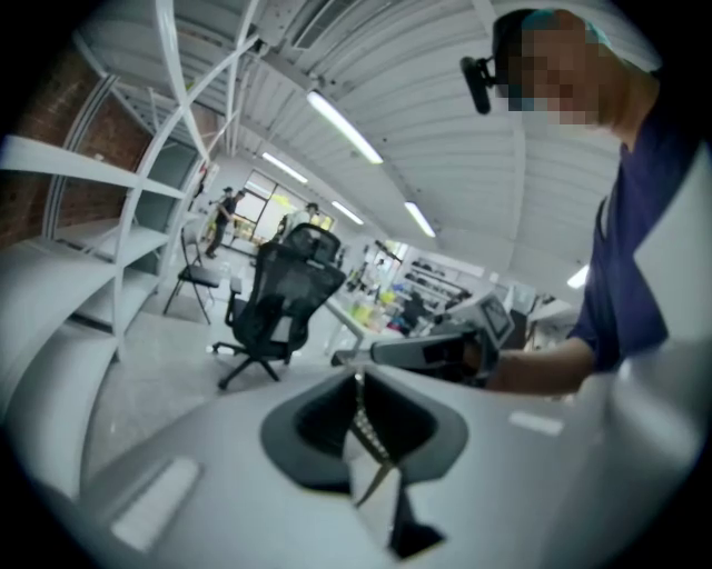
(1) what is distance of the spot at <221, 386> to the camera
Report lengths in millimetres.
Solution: About 769 mm.
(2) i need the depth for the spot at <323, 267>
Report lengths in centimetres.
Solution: I'd say 82.7 cm.
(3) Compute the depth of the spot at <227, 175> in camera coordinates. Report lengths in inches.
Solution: The camera is 126.8 in from the spot at <227, 175>.
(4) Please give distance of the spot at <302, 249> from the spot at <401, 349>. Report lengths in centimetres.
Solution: Approximately 73.3 cm.
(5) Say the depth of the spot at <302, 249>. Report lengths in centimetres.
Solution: Looks like 77.8 cm.
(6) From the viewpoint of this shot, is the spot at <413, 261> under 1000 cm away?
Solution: Yes.
